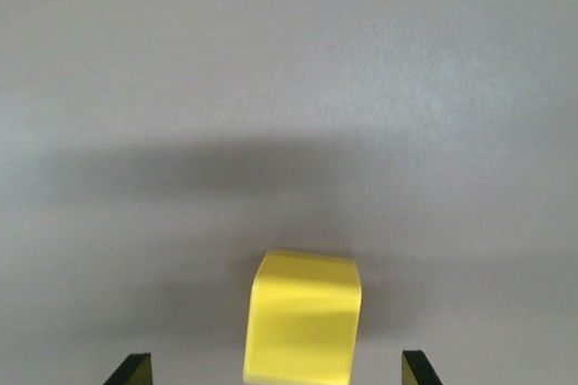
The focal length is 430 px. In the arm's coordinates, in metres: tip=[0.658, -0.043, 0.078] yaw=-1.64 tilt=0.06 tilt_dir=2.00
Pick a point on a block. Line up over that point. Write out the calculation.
Block: pixel (303, 321)
Spot straight below the gripper: (284, 327)
Error right in the image ≈ 0.009 m
Error up in the image ≈ 0.003 m
Image right, in the arm's axes = (cos(yaw), sin(yaw)) = (cos(-1.64), sin(-1.64)) = (-0.069, -0.998)
Image up, in the arm's axes = (-sin(yaw), cos(yaw)) = (0.998, -0.069)
Move = error right × image right + error up × image up = 0.009 × (-0.069, -0.998) + 0.003 × (0.998, -0.069) = (0.002, -0.009) m
Goal = tip + move = (0.658, -0.043) + (0.002, -0.009) = (0.660, -0.052) m
Length of the move = √(0.002² + (-0.009)²) = 0.009 m
Lined up already (within 0.02 m)? 0.009 < 0.02, so yes
